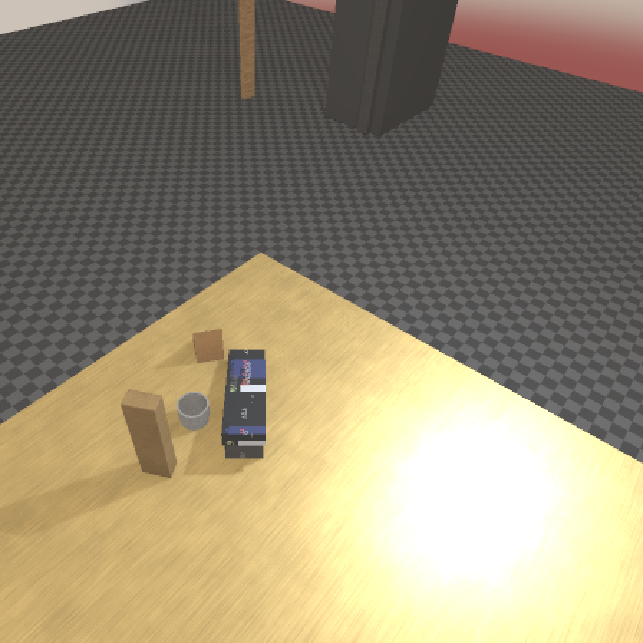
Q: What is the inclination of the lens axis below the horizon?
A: about 44 deg
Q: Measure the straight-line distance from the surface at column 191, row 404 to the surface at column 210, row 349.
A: about 105 mm
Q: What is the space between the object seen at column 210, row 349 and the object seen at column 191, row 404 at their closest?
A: about 91 mm
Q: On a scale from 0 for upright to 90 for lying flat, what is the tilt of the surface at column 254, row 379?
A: about 78 deg
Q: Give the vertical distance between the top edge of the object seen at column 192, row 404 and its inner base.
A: about 34 mm
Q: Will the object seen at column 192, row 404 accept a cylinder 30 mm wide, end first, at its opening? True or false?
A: true
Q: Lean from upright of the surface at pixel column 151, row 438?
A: about 0 deg
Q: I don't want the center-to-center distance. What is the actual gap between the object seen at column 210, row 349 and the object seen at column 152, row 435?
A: about 193 mm
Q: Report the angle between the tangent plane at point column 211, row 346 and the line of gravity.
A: about 0 deg
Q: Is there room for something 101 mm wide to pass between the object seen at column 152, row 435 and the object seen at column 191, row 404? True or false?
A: false
